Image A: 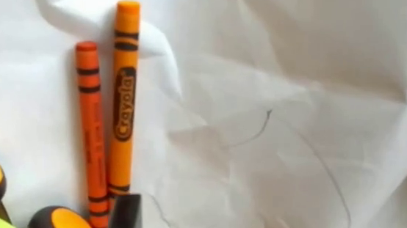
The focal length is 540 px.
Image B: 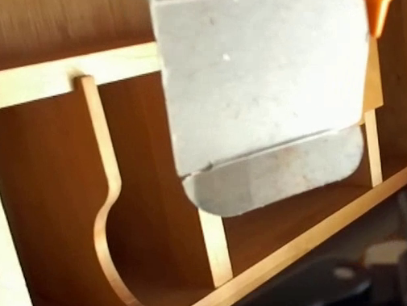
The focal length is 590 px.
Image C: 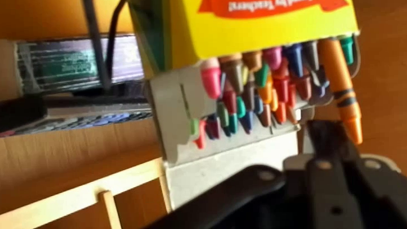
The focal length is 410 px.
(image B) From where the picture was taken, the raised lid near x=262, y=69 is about 7.4 inches away.
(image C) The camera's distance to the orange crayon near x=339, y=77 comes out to 6.0 inches.
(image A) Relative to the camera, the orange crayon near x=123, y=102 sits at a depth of 7.5 inches.
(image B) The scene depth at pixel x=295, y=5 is 7.2 inches.
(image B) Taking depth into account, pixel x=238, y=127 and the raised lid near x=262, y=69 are 0.8 inches apart.
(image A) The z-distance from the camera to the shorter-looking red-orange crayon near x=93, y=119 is 7.6 inches.
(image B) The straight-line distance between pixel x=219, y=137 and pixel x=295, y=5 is 1.9 inches.
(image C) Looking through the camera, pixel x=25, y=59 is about 7.3 inches away.
